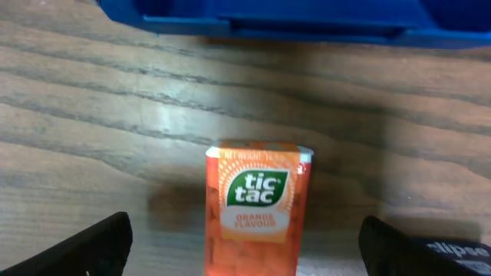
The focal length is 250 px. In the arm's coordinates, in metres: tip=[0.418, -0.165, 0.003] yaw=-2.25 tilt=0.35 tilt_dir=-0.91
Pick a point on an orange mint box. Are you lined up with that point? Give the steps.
Orange mint box: at (258, 171)
Spot straight below the gripper: (240, 230)
Error right in the picture ≈ 0.006 m
Error up in the picture ≈ 0.025 m
Picture right, in the arm's axes = (cos(yaw), sin(yaw)) = (cos(-2.25), sin(-2.25)) = (-0.628, -0.778)
Picture up, in the arm's axes = (-sin(yaw), cos(yaw)) = (0.778, -0.628)
Move = error right × picture right + error up × picture up = 0.006 × (-0.628, -0.778) + 0.025 × (0.778, -0.628) = (0.016, -0.020) m
Target = tip + move = (0.418, -0.165) + (0.016, -0.020) = (0.434, -0.185) m
Distance to move = √(0.016² + (-0.020)²) = 0.026 m
Lined up (within 0.02 m)? 0.026 ≥ 0.02, so no
